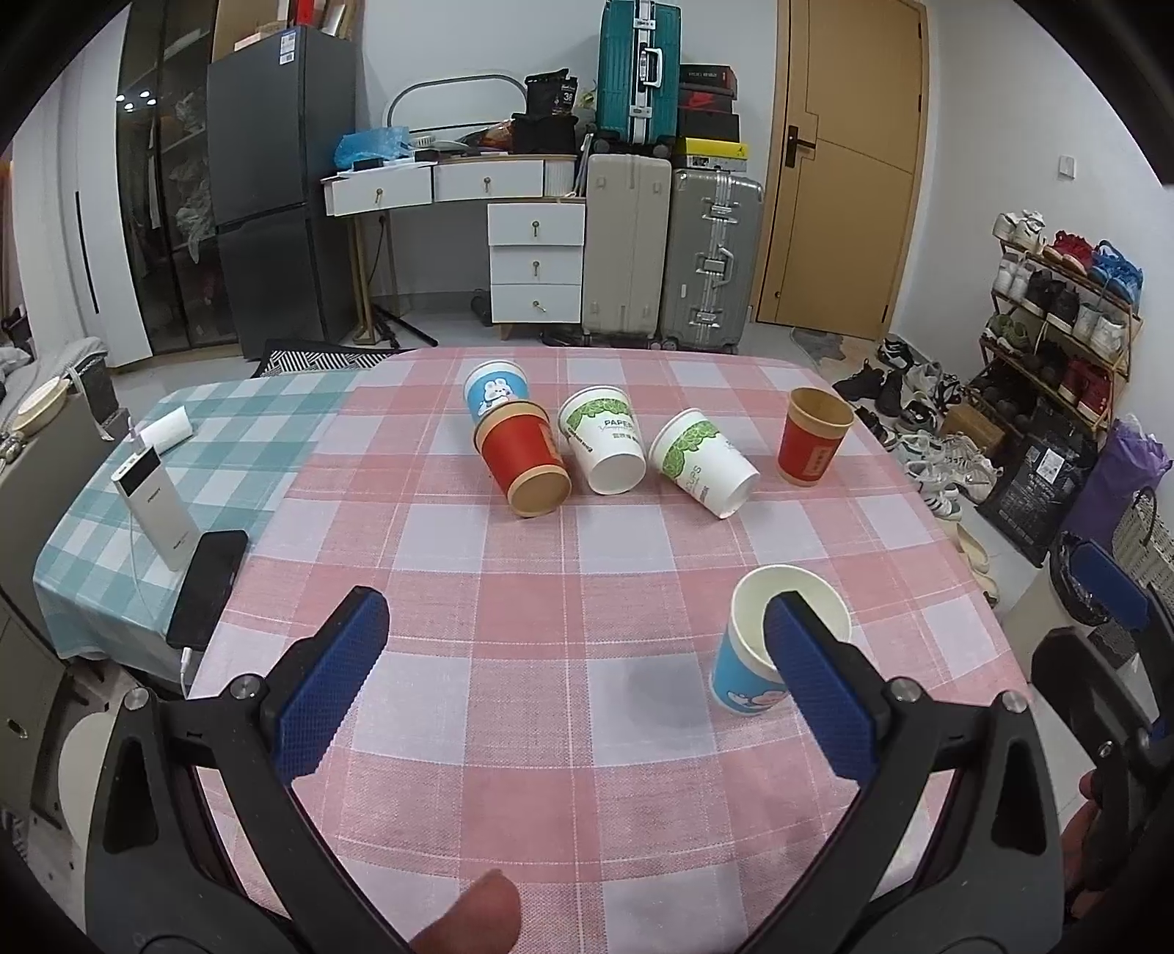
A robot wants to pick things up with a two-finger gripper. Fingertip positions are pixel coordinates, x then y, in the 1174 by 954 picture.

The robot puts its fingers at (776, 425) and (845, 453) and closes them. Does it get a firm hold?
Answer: Yes

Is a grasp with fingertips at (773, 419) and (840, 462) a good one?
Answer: Yes

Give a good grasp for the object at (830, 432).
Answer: [[773, 429], [843, 459]]

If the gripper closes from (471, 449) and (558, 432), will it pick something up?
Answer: Yes

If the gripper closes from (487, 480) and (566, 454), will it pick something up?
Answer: Yes

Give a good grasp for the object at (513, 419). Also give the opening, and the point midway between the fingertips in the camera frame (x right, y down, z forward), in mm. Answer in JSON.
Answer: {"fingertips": [[480, 477], [569, 454]], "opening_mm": 83, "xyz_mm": [-42, 1, 388]}

